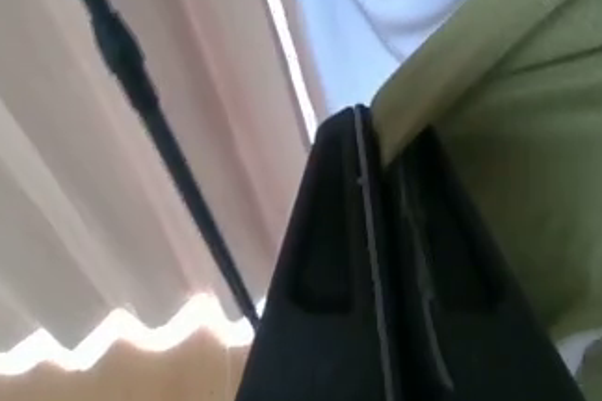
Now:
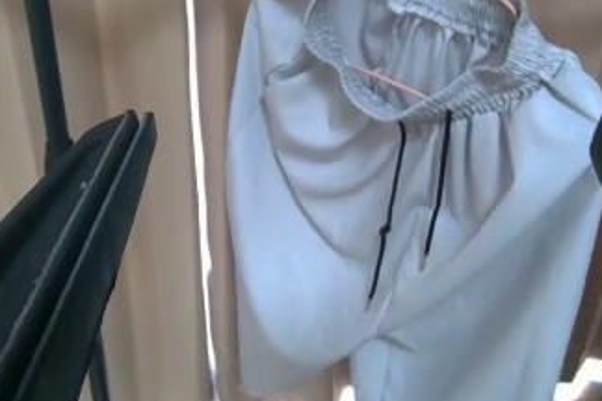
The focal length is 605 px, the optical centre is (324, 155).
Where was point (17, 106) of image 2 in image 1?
out of view
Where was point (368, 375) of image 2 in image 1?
hidden
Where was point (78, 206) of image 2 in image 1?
on the gripper
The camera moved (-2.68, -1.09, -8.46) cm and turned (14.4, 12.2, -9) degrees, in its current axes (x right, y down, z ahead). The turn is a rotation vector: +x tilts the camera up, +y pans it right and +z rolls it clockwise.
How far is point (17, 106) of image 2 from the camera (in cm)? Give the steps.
Same point in image 1: out of view, so can't triangulate
Depth ≈ 69.1 cm
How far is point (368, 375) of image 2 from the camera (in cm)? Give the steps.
Same point in image 1: hidden, so can't triangulate
Depth ≈ 60.5 cm
